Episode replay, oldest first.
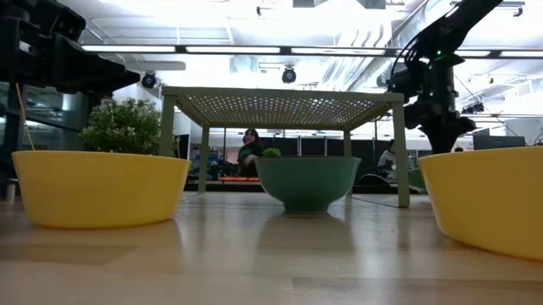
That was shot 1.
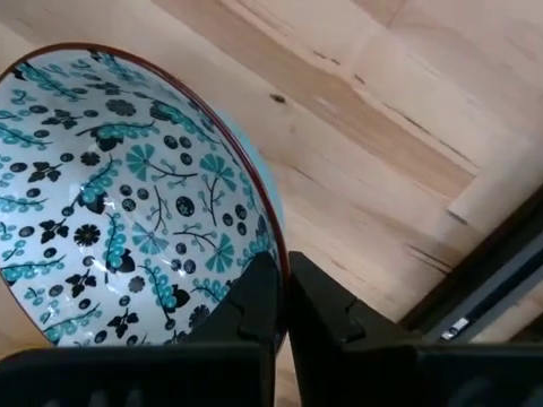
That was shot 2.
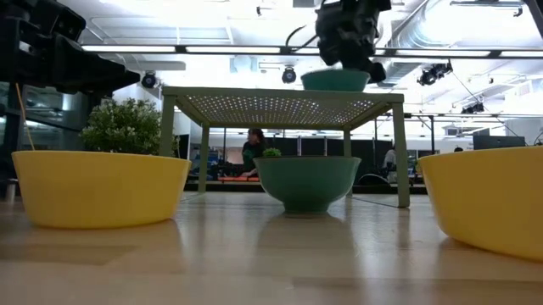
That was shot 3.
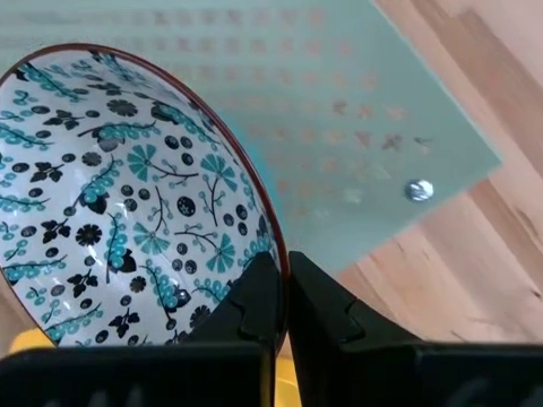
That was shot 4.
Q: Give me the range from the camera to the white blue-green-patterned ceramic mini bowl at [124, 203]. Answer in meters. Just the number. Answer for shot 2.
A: 0.152
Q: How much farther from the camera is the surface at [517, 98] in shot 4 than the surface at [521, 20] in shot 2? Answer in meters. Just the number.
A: 0.115
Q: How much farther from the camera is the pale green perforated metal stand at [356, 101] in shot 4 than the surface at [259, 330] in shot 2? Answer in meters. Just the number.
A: 0.084
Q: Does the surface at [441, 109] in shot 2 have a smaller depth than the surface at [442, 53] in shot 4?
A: Yes.
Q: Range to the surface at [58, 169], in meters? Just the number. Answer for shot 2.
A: 0.140
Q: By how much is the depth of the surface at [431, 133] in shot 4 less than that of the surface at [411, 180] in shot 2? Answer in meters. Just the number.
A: 0.032
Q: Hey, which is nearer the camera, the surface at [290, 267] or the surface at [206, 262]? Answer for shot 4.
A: surface at [290, 267]
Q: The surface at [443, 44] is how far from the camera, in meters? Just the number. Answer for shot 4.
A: 0.267
